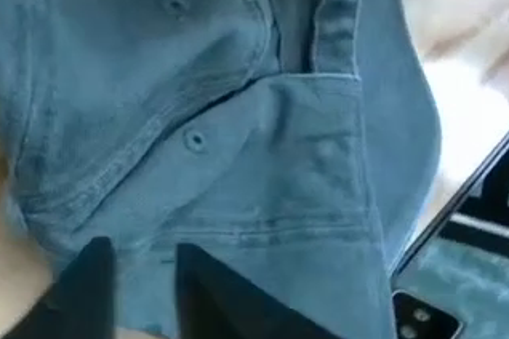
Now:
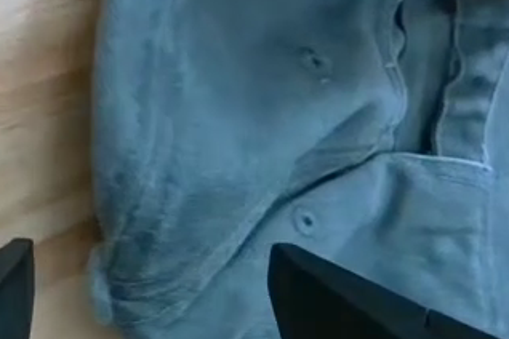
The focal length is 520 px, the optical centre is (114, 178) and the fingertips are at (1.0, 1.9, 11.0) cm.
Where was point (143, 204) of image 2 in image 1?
[30, 133]
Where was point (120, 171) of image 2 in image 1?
[7, 109]
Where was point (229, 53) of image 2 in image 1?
[100, 5]
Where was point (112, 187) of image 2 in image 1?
[4, 123]
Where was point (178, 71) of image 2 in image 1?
[51, 24]
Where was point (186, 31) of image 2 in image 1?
out of view
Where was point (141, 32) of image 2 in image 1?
out of view
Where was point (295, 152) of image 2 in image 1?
[165, 80]
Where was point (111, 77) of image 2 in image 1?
out of view
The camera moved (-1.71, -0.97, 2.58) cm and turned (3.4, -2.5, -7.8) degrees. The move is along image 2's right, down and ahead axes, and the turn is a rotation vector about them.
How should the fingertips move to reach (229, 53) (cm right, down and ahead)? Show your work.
In image 1: (100, 5)
Lens distortion: small
Without the rotation = (100, 5) rotated by (-3.4, 2.5, 7.8) degrees = (144, 40)
Parallax in x = 144 - 229 = -85 px
Pixels from centre = 144 - 114 = 30 px
Depth = (focal length * move right - pixels from centre * move ahead) / parallax = (520 * (-1.71) - 30 * 2.58) / (-85) = (-889.2 - 77.4) / (-85) = -966.6 / (-85) = 11.4 cm
Right of the camera = (x - centre x) * depth / focal length = (229 - 114) * 11.4 / 520 = 2.5 cm
Down from the camera = (y - centre y) * depth / focal length = (53 - 178) * 11.4 / 520 = -2.7 cm
From the fingertips = (right, down, depth) - fingertips = (2.5, -2.7, 11.4) - (1.0, 1.9, 11.0) = (1.5, -4.6, 0.4) cm
Would closing now pinch that exact spot? no
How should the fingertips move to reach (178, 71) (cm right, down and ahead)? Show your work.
In image 1: (51, 24)
Lens distortion: small
Without the rotation = (51, 24) rotated by (-3.4, 2.5, 7.8) degrees = (94, 52)
Parallax in x = 94 - 178 = -84 px
Pixels from centre = 94 - 114 = -20 px
Depth = (focal length * move right - pixels from centre * move ahead) / parallax = (520 * (-1.71) - (-20) * 2.58) / (-84) = (-889.2 - (-51.6)) / (-84) = -837.6 / (-84) = 10.0 cm
Right of the camera = (x - centre x) * depth / focal length = (178 - 114) * 10.0 / 520 = 1.2 cm
Down from the camera = (y - centre y) * depth / focal length = (71 - 178) * 10.0 / 520 = -2.1 cm
From the fingertips = (right, down, depth) - fingertips = (1.2, -2.1, 10.0) - (1.0, 1.9, 11.0) = (0.2, -4.0, -1.0) cm
Would closing now pinch that exact spot? no
